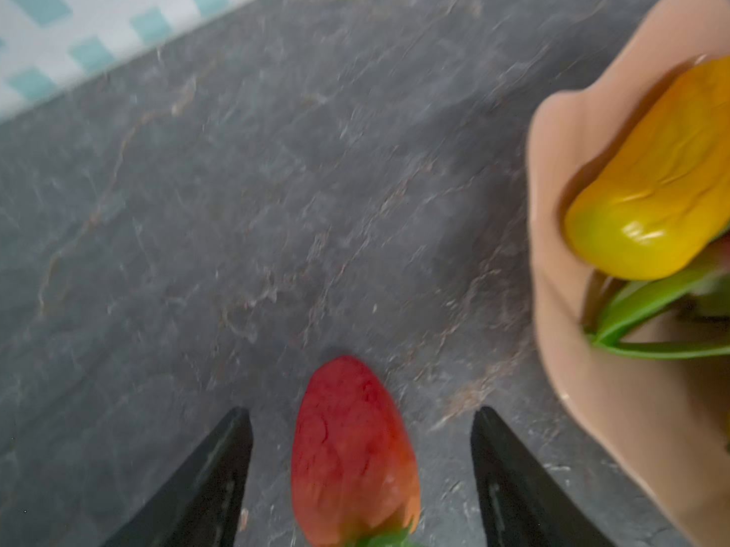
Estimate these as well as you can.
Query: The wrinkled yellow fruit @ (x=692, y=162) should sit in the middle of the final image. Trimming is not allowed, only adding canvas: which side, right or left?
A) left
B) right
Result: B) right
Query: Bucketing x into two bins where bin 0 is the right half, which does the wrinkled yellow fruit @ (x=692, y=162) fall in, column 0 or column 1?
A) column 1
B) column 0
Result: B) column 0
